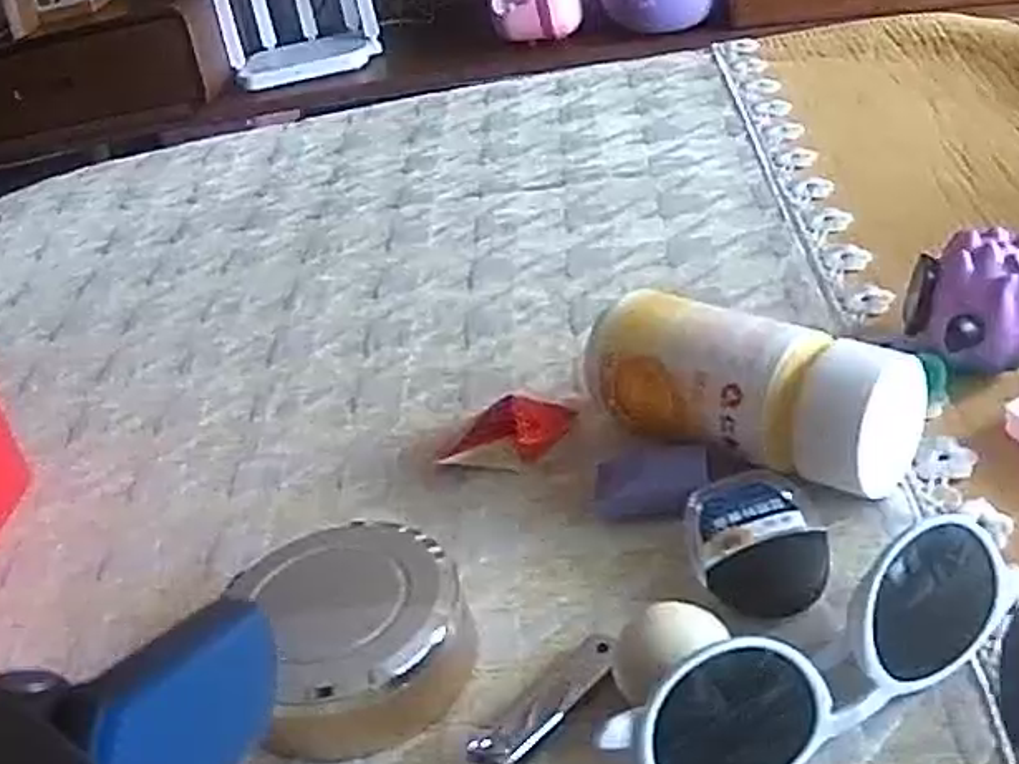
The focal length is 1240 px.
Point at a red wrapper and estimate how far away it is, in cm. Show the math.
Location: (506, 433)
Edge pixels: (460, 429), (571, 427)
Apparent size = √((571 - 460)² + (429 - 427)²) = 111 px
Real size ≈ 3.8 cm
Depth = focal length · real size / apparent size = 1240 · 3.8 / 111 = 42.5 cm
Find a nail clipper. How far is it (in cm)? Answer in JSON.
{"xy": [542, 721], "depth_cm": 31.1}
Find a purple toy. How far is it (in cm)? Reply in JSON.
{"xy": [976, 282], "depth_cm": 40.1}
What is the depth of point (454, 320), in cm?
51.5
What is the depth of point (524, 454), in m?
0.40
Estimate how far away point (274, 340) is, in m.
0.52
